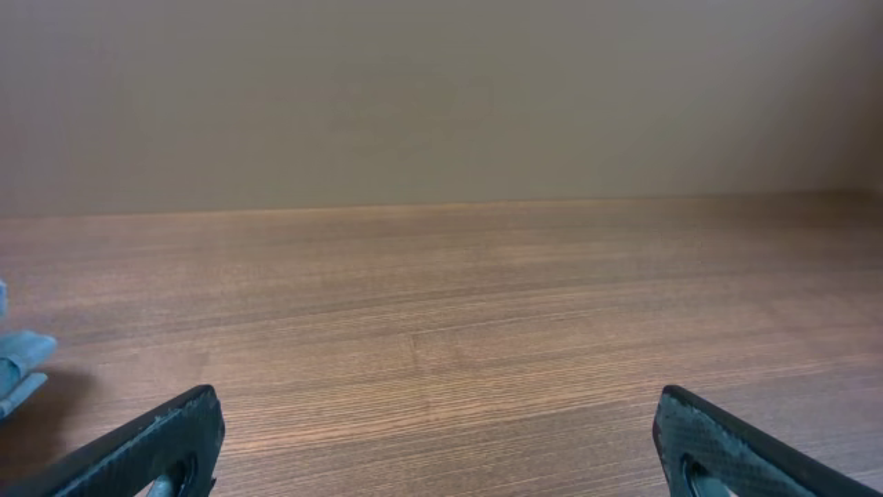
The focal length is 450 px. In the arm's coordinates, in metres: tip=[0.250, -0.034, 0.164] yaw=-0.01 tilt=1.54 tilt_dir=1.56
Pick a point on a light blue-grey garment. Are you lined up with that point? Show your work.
Light blue-grey garment: pixel (25, 345)
Where the gripper would land if it went straight down: below the picture
Gap right in the picture ~ -0.264 m
Gap up in the picture ~ 0.156 m
Picture right, in the arm's axes = (cos(yaw), sin(yaw)) = (cos(-0.01), sin(-0.01)) = (1.000, -0.010)
Picture up, in the arm's axes = (-sin(yaw), cos(yaw)) = (0.010, 1.000)
Move = gap right * picture right + gap up * picture up = -0.264 * (1.000, -0.010) + 0.156 * (0.010, 1.000) = (-0.262, 0.159) m
New position = tip + move = (0.250, -0.034) + (-0.262, 0.159) = (-0.012, 0.125) m
Distance to move = sqrt((-0.262)**2 + 0.159**2) = 0.306 m
Lined up (within 0.02 m)? 0.306 >= 0.02, so no
